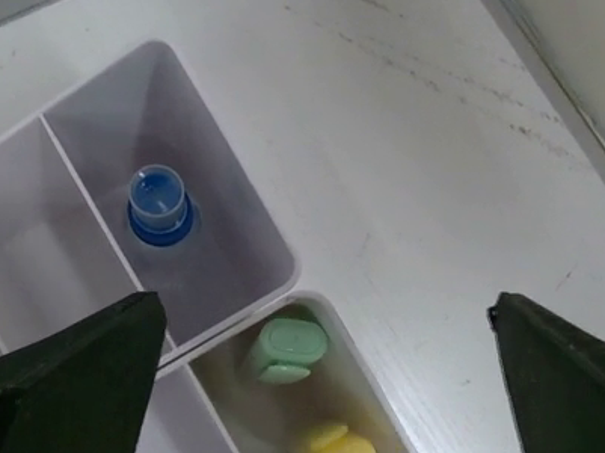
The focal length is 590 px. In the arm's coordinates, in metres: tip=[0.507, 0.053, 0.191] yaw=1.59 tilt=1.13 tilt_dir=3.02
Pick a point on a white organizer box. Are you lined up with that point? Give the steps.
White organizer box: at (20, 246)
Going straight down, the gripper lands at: (289, 323)
Offset right in the picture ≈ -0.114 m
Offset up in the picture ≈ 0.045 m
Picture right, in the arm's axes = (cos(yaw), sin(yaw)) = (cos(1.59), sin(1.59)) = (-0.019, 1.000)
Picture up, in the arm's axes = (-sin(yaw), cos(yaw)) = (-1.000, -0.019)
Move = offset right · picture right + offset up · picture up = -0.114 · (-0.019, 1.000) + 0.045 · (-1.000, -0.019) = (-0.043, -0.115) m
New position = tip + move = (0.507, 0.053) + (-0.043, -0.115) = (0.464, -0.062) m
Distance to move = √((-0.043)² + (-0.115)²) = 0.123 m
Lined up (within 0.02 m)? 0.123 ≥ 0.02, so no
